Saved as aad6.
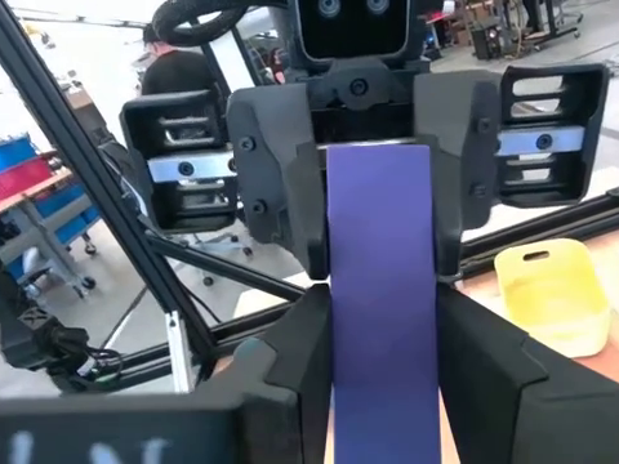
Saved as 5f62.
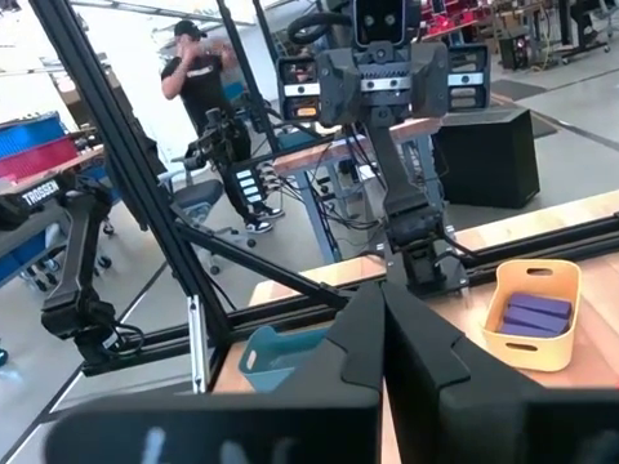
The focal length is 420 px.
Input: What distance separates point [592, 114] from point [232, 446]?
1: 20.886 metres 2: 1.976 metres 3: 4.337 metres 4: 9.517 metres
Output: 3
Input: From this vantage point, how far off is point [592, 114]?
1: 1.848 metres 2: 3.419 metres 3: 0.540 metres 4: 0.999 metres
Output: 2
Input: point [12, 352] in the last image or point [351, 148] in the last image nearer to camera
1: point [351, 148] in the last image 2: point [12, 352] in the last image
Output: 1
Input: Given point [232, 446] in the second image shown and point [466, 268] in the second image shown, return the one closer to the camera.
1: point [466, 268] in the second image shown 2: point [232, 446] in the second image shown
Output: 2
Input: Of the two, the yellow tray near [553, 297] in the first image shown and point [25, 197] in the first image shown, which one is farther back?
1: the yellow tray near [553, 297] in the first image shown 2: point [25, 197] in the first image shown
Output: 2
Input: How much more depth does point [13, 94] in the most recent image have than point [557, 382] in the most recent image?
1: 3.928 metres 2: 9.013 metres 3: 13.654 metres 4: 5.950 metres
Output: 1
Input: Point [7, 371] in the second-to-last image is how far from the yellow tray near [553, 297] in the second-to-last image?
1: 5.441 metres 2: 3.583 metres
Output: 2
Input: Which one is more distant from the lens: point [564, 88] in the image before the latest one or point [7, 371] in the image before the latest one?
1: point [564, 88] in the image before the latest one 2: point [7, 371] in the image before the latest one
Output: 2
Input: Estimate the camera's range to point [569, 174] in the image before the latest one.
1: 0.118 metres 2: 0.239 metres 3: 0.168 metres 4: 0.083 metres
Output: 3
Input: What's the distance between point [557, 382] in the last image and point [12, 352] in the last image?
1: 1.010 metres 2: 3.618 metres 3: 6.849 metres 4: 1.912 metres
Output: 2
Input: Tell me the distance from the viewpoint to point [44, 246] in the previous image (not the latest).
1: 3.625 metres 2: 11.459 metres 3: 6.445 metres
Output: 1
